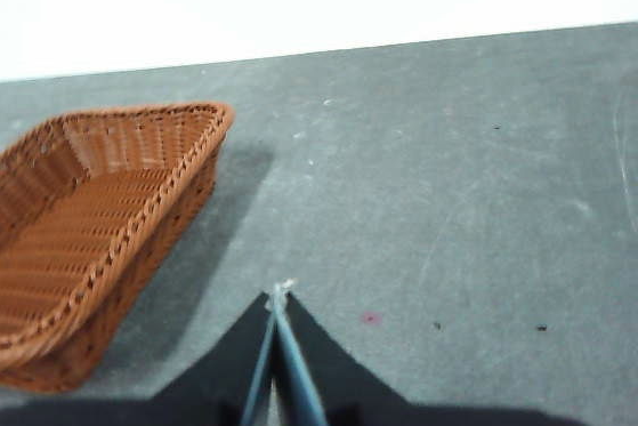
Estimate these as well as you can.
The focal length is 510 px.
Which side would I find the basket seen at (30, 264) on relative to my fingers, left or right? Left
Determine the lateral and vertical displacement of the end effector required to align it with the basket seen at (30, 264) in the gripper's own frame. Left: 18.8 centimeters, down: 11.1 centimeters
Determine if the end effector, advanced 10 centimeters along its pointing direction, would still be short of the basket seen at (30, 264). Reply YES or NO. YES
